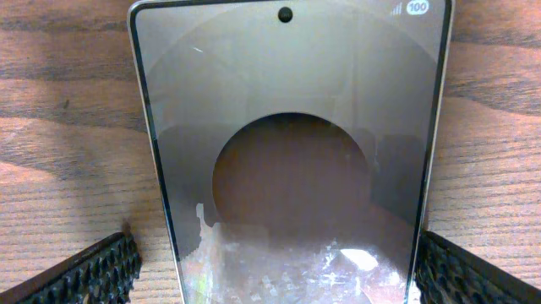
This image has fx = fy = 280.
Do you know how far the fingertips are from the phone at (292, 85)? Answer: 57 mm
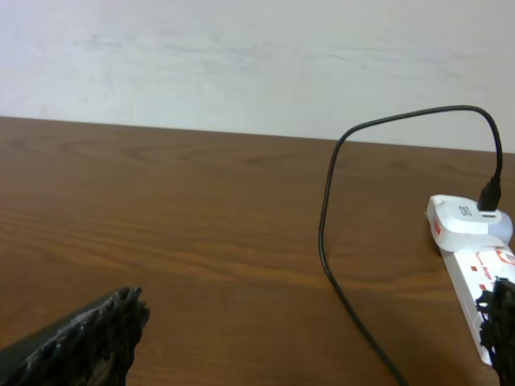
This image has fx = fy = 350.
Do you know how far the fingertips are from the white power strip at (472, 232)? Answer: 274 mm
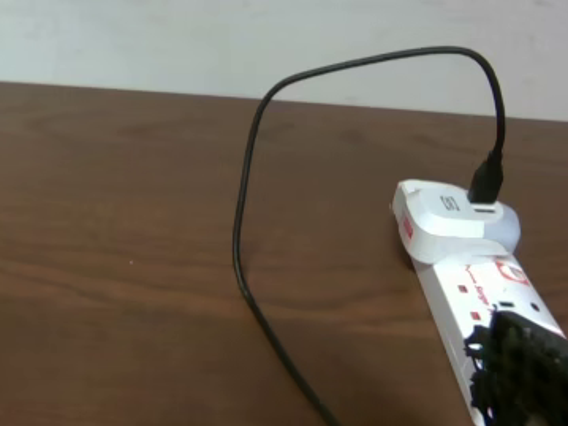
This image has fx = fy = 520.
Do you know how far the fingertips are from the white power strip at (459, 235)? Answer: 272 mm
